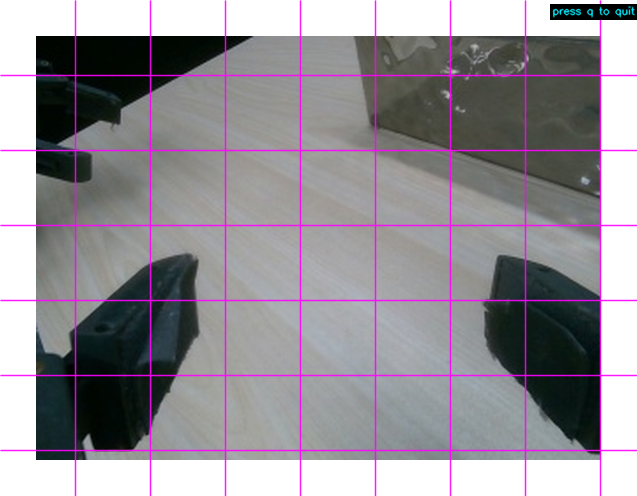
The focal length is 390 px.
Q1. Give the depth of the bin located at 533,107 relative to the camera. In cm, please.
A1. 19.4 centimeters

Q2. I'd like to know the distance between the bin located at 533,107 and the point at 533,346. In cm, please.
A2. 15.7 centimeters

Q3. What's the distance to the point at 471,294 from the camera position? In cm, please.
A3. 18.2 centimeters

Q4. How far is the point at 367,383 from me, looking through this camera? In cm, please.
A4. 16.5 centimeters

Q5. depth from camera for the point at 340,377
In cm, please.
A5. 17.0 centimeters

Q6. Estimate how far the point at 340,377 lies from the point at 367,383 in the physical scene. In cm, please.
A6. 1.2 centimeters

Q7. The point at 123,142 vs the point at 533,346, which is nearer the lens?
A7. the point at 533,346

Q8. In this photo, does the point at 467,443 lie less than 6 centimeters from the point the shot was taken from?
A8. no

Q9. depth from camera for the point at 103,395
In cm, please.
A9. 6.3 centimeters

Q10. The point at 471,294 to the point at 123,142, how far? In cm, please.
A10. 38.3 centimeters

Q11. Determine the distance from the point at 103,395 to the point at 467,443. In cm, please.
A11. 12.8 centimeters

